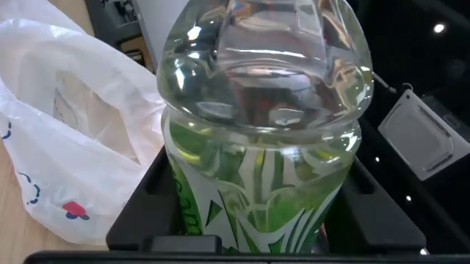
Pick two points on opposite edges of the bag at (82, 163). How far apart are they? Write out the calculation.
Real span ≈ 22.6 cm
Opposite edges: (82, 32), (82, 243)
Span in the image = 243 - 32 = 211 px
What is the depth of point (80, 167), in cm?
20.5
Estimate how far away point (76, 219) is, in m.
0.216
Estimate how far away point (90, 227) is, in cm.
22.7
